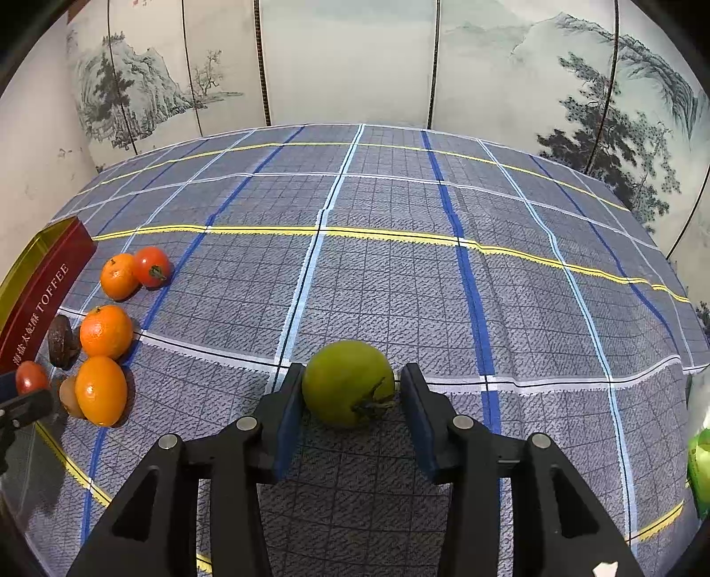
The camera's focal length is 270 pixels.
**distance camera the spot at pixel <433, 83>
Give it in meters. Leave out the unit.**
0.551

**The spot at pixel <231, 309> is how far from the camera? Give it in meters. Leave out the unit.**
0.156

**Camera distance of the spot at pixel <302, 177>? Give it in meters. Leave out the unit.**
0.265

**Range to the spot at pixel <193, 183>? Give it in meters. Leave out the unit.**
0.282

